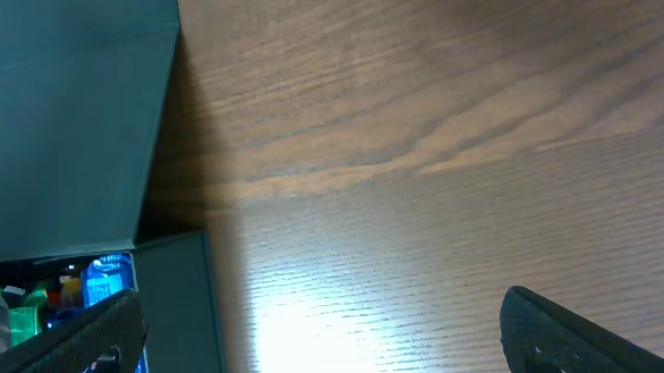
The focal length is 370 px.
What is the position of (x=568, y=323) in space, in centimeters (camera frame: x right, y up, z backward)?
(4.7, -2.7, -7.5)

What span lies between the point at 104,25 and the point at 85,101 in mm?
75

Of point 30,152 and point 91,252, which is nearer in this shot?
point 91,252

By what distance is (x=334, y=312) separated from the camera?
0.273 m

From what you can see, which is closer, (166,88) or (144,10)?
(166,88)

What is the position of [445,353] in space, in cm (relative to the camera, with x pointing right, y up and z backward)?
(7.8, -11.5, -25.9)

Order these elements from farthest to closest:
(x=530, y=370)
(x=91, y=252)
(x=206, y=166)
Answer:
1. (x=206, y=166)
2. (x=91, y=252)
3. (x=530, y=370)

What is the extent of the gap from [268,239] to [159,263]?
0.079 m

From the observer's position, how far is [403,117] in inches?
10.13

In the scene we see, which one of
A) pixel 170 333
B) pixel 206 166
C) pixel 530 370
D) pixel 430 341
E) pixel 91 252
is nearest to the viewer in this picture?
pixel 530 370

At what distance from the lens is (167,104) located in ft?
0.961

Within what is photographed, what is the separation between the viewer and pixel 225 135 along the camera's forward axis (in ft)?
0.932

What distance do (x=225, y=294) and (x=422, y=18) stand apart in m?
0.251

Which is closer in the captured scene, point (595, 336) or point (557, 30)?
point (595, 336)

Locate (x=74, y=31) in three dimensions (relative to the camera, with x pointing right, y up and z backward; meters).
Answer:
(-0.225, 0.136, -0.307)

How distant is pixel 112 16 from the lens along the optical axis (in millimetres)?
299

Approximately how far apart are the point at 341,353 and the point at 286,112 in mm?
183

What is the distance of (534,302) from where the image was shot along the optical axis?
8.5cm

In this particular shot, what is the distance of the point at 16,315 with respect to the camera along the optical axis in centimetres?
26.3

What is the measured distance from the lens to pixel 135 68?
0.276 m

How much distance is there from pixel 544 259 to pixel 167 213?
0.915 feet

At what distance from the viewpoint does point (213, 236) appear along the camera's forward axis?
289mm

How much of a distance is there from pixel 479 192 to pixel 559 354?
18.3 centimetres
